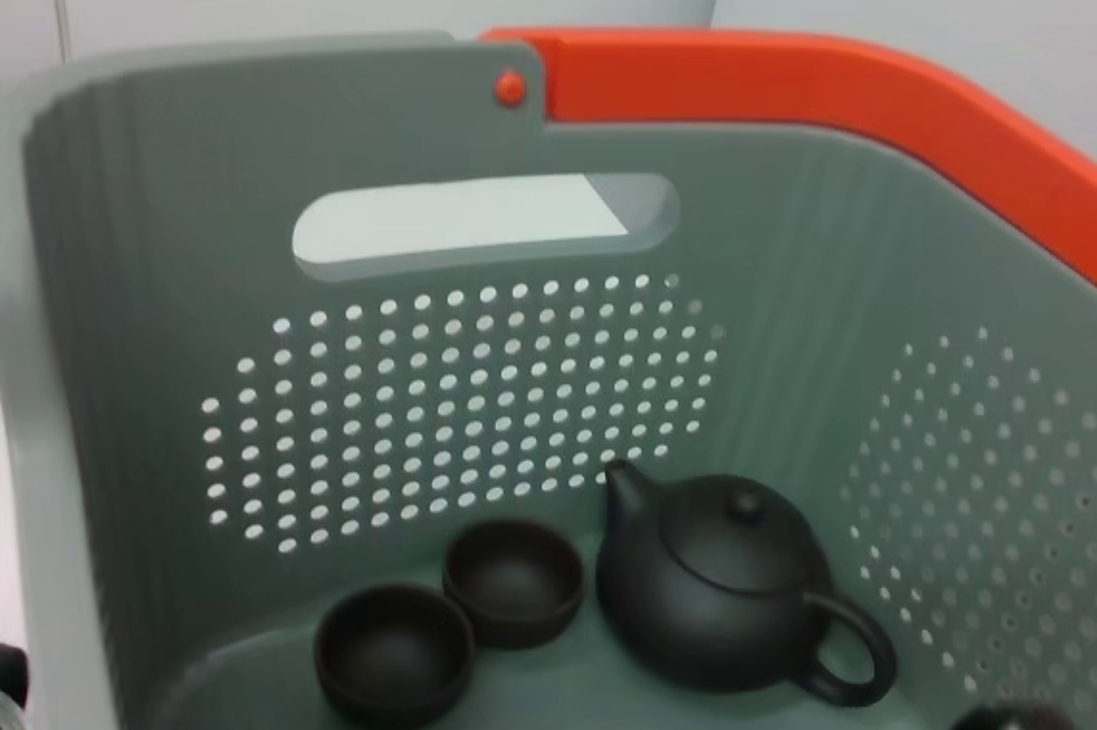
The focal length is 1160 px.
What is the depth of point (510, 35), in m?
0.299
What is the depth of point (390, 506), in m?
0.375
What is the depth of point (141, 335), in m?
0.285
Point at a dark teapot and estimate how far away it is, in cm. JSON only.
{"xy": [715, 583], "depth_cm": 37.2}
